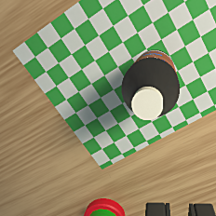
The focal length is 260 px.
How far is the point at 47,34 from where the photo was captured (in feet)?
1.55

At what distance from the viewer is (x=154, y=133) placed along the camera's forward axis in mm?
482

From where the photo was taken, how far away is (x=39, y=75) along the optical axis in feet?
1.63

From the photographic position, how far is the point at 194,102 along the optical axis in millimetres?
450

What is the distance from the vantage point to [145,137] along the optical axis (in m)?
0.49

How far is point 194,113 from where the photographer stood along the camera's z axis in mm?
456
